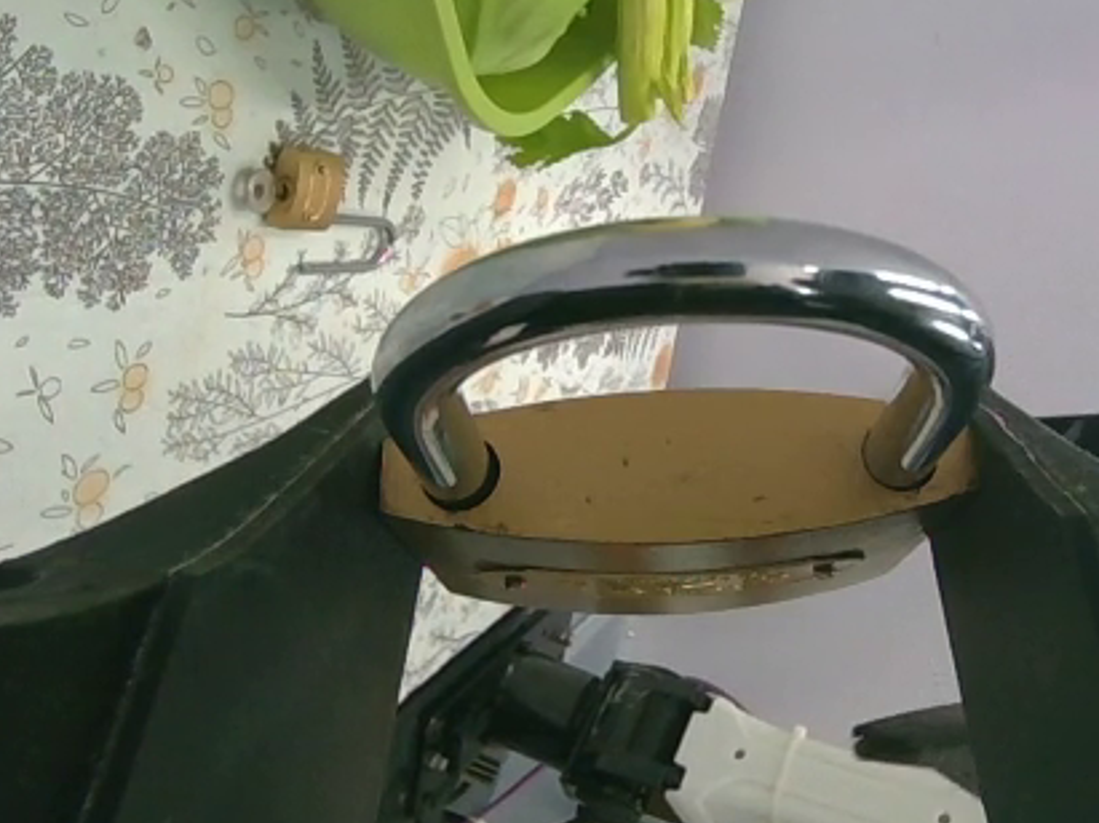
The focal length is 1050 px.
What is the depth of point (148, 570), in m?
0.075
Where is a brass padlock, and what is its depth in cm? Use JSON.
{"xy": [621, 541], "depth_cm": 11.0}
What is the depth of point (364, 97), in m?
0.417
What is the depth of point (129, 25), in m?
0.304
